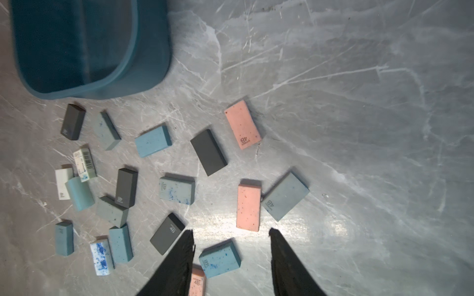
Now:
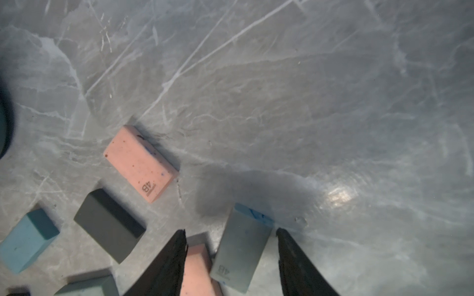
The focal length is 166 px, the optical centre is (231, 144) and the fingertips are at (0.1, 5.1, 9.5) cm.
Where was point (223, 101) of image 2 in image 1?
[307, 109]
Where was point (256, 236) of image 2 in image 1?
[298, 192]
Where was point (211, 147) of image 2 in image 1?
[288, 133]
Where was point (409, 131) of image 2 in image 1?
[414, 172]
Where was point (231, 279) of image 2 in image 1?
[273, 210]
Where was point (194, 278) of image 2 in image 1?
[250, 201]
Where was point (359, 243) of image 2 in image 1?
[356, 223]
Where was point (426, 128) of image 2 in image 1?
[425, 174]
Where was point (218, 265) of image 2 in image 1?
[268, 199]
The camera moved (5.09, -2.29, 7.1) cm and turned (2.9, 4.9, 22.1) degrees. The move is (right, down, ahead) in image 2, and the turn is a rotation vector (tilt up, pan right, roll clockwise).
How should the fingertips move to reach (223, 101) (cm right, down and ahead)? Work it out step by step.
Same point in image 1: (307, 109)
Lens distortion: small
Corrected for the turn = (307, 109) rotated by (-2.9, -4.9, -22.1) degrees = (274, 96)
Disparity in x = 274 - 223 = 51 px
Pixels from centre = 274 - 231 = 43 px
Depth = (focal length * move right - pixels from centre * move ahead) / disparity = (166 * 5.09 - 43 * 7.1) / 51 = (844.94 - 305.3) / 51 = 539.64 / 51 = 10.6 cm
Right of the camera ≈ -0.5 cm
Down from the camera ≈ -2.5 cm
From the fingertips = (right, down, depth) - fingertips = (-0.5, -2.5, 10.6) - (0.1, 5.1, 9.5) = (-0.6, -7.6, 1.1) cm
Between the fingers? no
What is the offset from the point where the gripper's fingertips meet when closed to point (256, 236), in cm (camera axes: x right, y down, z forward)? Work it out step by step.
Same point in image 1: (298, 192)
Lens distortion: small
Corrected for the turn = (298, 192) rotated by (-2.9, -4.9, -22.1) degrees = (297, 174)
Disparity in y = 174 - 236 = -62 px
Pixels from centre = 174 - 144 = 30 px
Depth = (focal length * move down - pixels from centre * move ahead) / disparity = (166 * (-2.29) - 30 * 7.1) / (-62) = (-380.14 - 213) / (-62) = -593.14 / (-62) = 9.6 cm
Right of the camera ≈ 1.4 cm
Down from the camera ≈ 4.9 cm
From the fingertips = (right, down, depth) - fingertips = (1.4, 4.9, 9.6) - (0.1, 5.1, 9.5) = (1.3, -0.2, 0.1) cm
Between the fingers? yes
